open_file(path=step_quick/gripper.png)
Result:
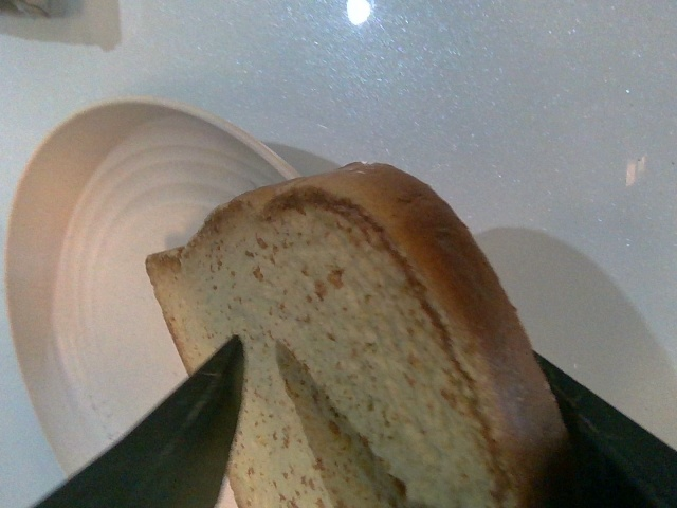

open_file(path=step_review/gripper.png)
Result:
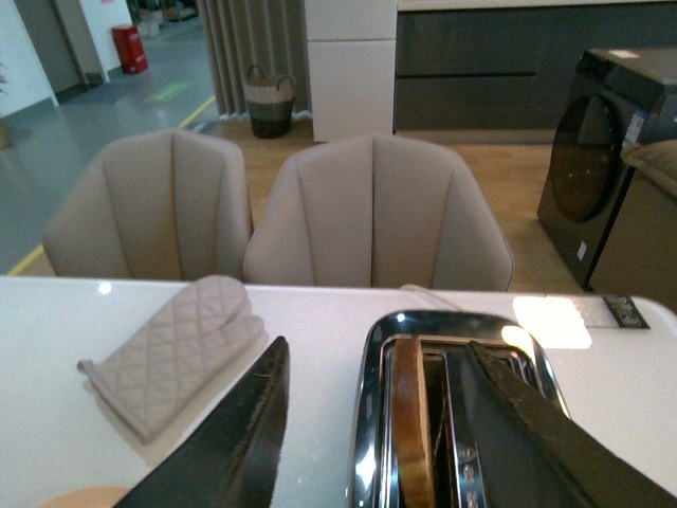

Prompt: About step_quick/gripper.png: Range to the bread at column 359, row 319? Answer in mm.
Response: roughly 77 millimetres

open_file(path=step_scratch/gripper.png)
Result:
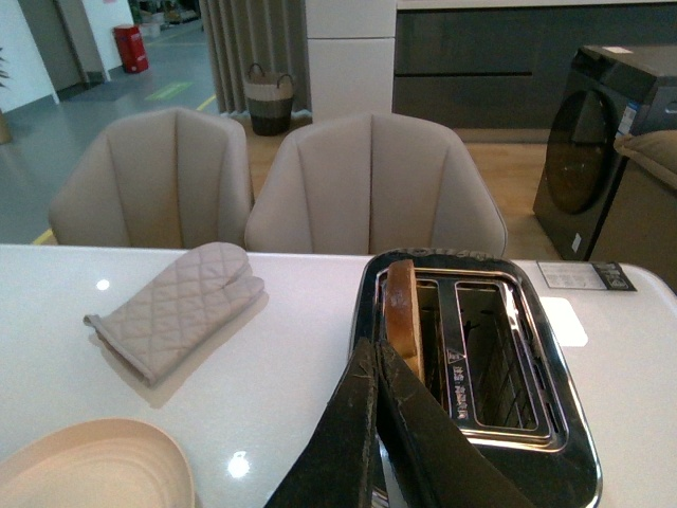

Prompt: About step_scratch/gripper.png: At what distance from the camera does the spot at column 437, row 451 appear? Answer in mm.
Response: roughly 65 millimetres

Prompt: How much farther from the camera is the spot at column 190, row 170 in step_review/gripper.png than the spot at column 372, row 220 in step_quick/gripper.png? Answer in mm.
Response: 828 millimetres

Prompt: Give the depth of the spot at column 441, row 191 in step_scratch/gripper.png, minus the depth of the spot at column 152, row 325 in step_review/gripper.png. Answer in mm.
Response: 240 millimetres

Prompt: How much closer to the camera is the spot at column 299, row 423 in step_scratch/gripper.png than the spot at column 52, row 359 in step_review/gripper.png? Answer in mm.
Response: 130 millimetres

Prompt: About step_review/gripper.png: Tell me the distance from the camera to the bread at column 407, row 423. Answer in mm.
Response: roughly 265 millimetres

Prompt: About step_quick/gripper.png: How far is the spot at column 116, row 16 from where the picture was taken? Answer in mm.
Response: roughly 189 millimetres

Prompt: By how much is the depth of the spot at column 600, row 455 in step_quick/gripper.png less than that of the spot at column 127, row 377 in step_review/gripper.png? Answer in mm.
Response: 458 millimetres

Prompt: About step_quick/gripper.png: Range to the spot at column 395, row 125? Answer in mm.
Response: roughly 138 millimetres

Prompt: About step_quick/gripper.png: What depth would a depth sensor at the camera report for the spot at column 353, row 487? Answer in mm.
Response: roughly 93 millimetres

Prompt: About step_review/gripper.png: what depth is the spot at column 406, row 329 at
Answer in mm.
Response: roughly 371 millimetres

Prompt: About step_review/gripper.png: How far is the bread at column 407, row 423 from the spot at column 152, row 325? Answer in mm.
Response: roughly 465 millimetres

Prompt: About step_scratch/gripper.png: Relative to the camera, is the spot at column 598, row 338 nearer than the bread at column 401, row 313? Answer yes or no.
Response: no

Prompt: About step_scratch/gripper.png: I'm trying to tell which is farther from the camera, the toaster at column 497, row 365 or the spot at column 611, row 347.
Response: the spot at column 611, row 347

